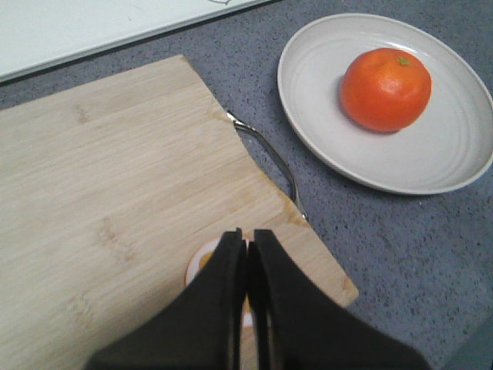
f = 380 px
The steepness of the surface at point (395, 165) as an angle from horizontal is 0°.
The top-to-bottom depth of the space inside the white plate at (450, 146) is 2.7 centimetres.
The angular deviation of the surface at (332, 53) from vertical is 71°.
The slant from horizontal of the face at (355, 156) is 3°.
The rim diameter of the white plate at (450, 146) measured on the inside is 18.8 centimetres.
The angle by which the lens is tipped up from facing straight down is 29°.
